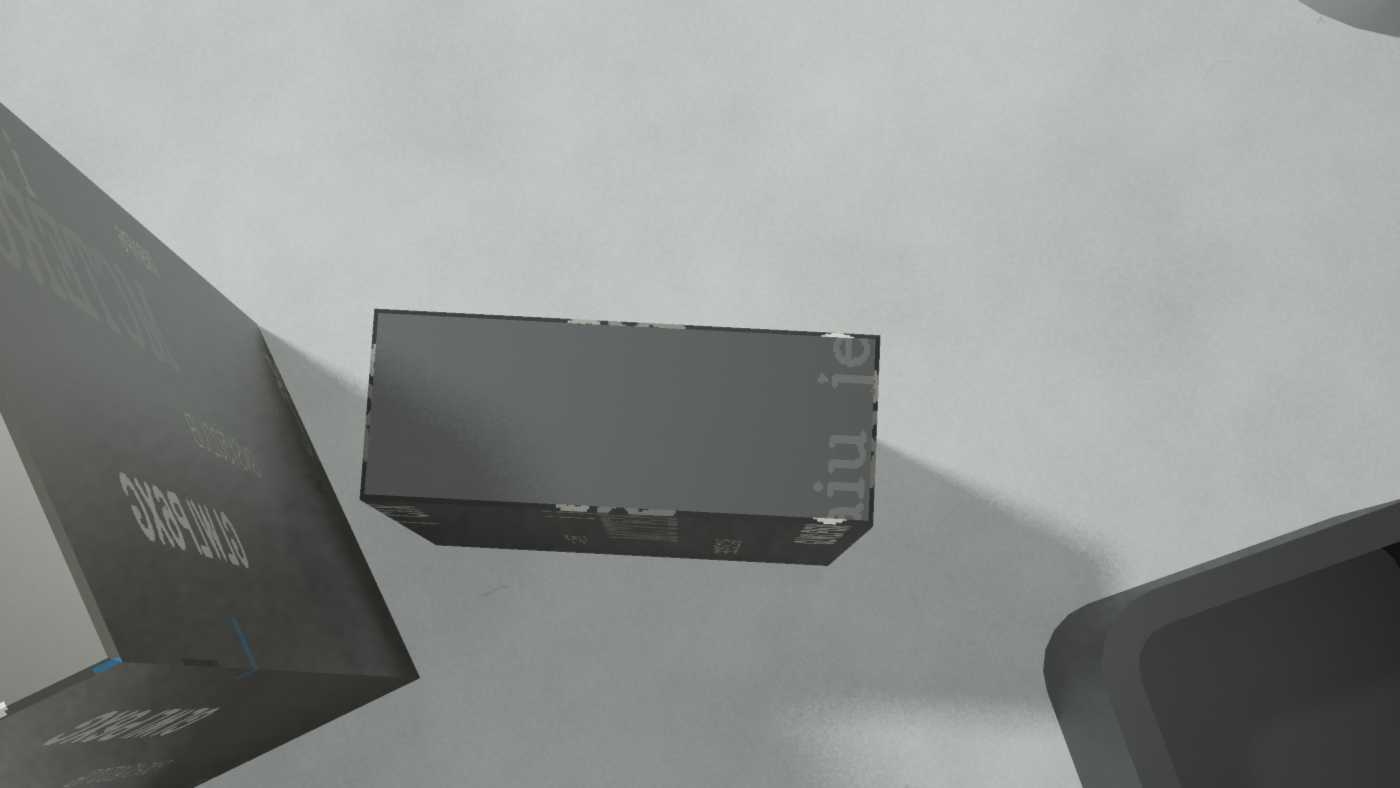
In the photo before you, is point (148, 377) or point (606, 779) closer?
point (148, 377)

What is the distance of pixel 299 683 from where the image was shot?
274 millimetres

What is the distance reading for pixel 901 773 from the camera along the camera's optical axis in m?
0.377

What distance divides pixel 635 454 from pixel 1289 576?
0.115m

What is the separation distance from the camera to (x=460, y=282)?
0.390 m

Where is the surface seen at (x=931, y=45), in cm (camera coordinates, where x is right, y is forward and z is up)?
(4.6, 39.8, 6.9)

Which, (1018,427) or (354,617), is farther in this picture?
(1018,427)

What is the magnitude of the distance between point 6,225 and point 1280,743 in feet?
0.847

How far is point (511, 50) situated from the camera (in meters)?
0.397

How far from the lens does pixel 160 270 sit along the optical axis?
0.301 m

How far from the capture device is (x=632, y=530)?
321 mm

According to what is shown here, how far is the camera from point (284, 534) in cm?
29.9

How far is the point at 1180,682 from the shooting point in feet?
1.236

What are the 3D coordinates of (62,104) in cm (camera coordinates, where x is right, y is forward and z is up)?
(-12.6, 39.5, 5.7)

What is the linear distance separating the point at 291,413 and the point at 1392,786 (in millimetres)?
218

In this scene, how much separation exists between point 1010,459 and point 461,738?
0.118 metres

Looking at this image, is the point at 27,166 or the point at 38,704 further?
the point at 27,166
